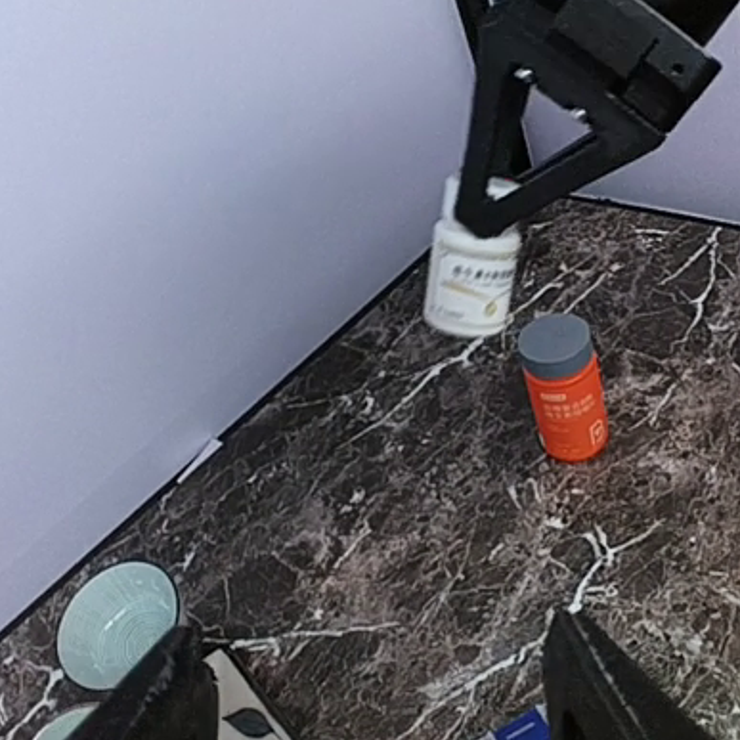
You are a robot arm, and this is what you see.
Measured against the claw, the white bottle seen at [469, 289] lies right.
Aligning the TCP with the orange bottle seen at [559, 356] requires a shift to the right.
Counting only the direction the gripper points, the white bottle seen at [469, 289] is ahead of the jaw tips by 16.1cm.
